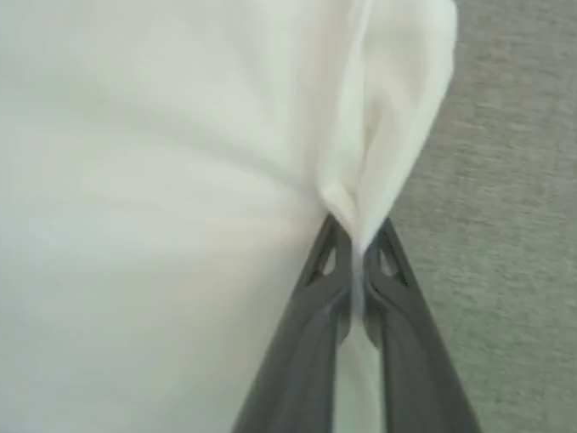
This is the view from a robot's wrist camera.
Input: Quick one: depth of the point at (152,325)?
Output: around 0.109 m
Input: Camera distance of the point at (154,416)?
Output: around 0.109 m
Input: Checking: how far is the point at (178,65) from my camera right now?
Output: around 0.102 m
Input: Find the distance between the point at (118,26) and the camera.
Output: around 0.103 m
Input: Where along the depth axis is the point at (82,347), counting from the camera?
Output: around 0.112 m
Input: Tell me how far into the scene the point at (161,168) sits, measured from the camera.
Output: around 0.105 m
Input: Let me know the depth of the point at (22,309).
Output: around 0.113 m
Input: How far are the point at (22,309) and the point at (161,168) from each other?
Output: around 0.050 m
